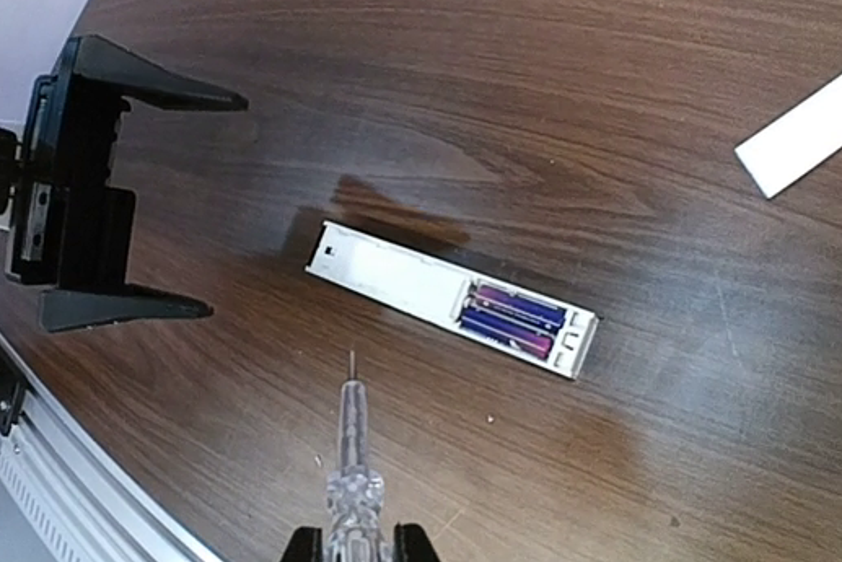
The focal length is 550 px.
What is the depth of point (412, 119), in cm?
31.6
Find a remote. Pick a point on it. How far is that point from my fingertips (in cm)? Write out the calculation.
Where the fingertips would meet: pixel (358, 551), depth ≈ 9.2 cm
Remote: pixel (391, 277), depth ≈ 27.1 cm
Ahead = object depth - fingertip depth = 27.1 - 9.2 = 17.9 cm
Right of the fingertips ≈ 1.9 cm
Down from the fingertips ≈ -4.4 cm
Straight-line distance = √(ahead² + right² + down²) = √(17.9² + 1.9² + (-4.4)²) = 18.5 cm
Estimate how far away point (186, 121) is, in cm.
42.9
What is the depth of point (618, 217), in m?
0.24
